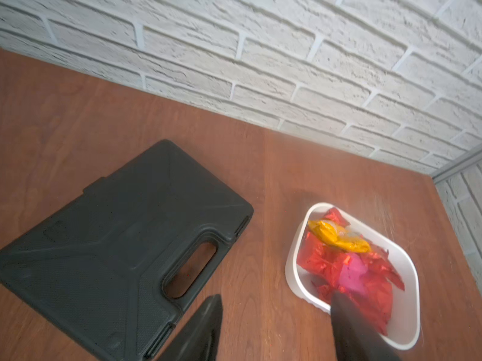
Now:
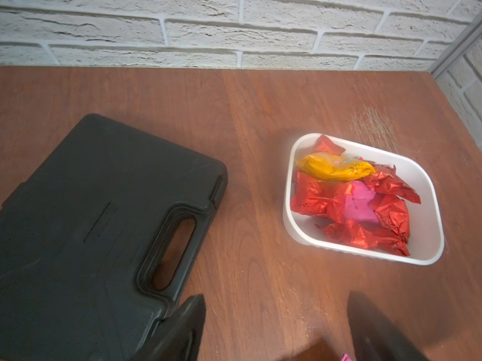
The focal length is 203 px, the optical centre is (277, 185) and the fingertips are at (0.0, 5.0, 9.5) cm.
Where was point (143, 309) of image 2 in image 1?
[161, 310]
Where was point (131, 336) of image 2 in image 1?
[146, 331]
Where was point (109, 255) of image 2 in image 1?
[148, 255]
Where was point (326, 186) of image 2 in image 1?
[328, 250]
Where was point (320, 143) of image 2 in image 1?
[331, 213]
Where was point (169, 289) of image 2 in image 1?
[182, 300]
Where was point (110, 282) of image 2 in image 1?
[143, 278]
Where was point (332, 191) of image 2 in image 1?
[333, 257]
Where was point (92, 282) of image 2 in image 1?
[130, 273]
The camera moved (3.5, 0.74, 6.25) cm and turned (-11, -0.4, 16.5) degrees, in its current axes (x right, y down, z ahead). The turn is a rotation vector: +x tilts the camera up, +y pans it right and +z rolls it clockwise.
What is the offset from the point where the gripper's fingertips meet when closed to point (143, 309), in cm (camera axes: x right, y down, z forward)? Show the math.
Same point in image 1: (161, 310)
Lens distortion: small
Corrected for the turn = (161, 310) rotated by (11, 0.4, -16.5) degrees = (205, 285)
Parallax in x = 205 − 143 = 62 px
Pixels from centre = 205 − 277 = -72 px
Depth = (focal length × move right − pixels from centre × move ahead) / parallax = (203 × 3.5 − (-72) × 6.25) / 62 = (710.5 − (-450)) / 62 = 1160.5 / 62 = 18.7 cm
Right of the camera ≈ -12.4 cm
Down from the camera ≈ 10.7 cm
Offset = (right, down, depth) − fingertips = (-12.4, 10.7, 18.7) − (0.0, 5.0, 9.5) = (-12.4, 5.7, 9.2) cm
Between the fingers? no
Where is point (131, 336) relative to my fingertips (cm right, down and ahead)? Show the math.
Same point in image 1: (146, 331)
Lens distortion: small
Corrected for the turn = (146, 331) rotated by (11, 0.4, -16.5) degrees = (199, 304)
Parallax in x = 199 − 131 = 68 px
Pixels from centre = 199 − 277 = -78 px
Depth = (focal length × move right − pixels from centre × move ahead) / parallax = (203 × 3.5 − (-78) × 6.25) / 68 = (710.5 − (-487.5)) / 68 = 1198 / 68 = 17.6 cm
Right of the camera ≈ -12.7 cm
Down from the camera ≈ 12.2 cm
Offset = (right, down, depth) − fingertips = (-12.7, 12.2, 17.6) − (0.0, 5.0, 9.5) = (-12.7, 7.2, 8.1) cm
Between the fingers? no
